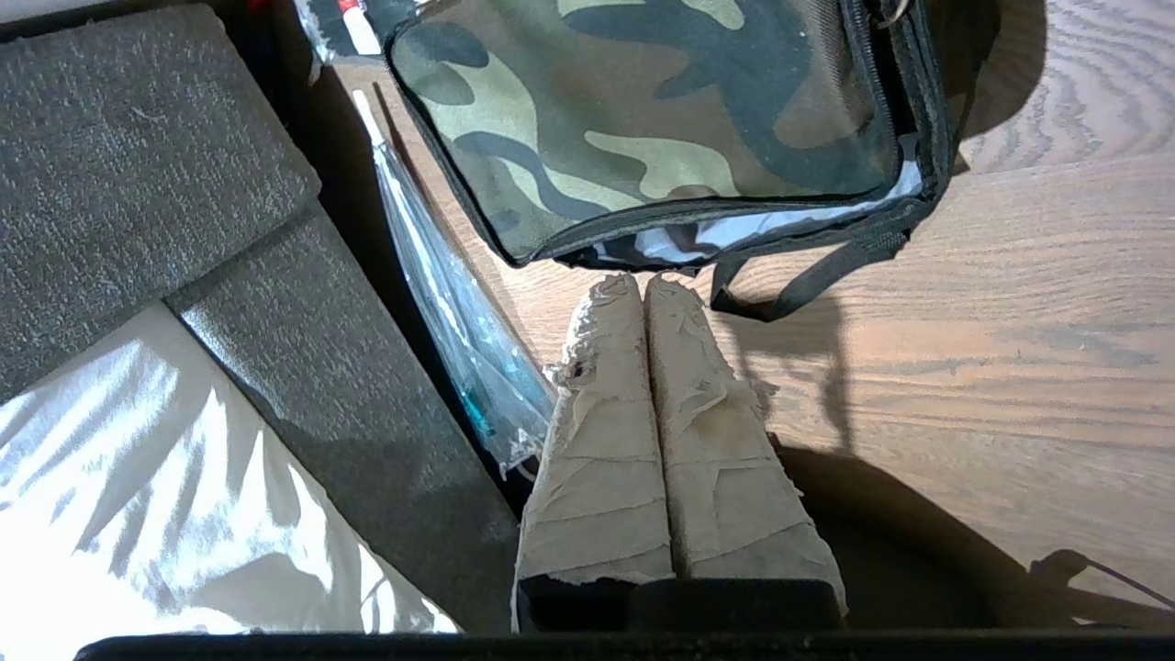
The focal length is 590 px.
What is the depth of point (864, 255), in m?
0.499
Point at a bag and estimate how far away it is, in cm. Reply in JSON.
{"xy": [666, 134], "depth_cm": 35.4}
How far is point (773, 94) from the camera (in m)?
0.291
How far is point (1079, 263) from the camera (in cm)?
42.4
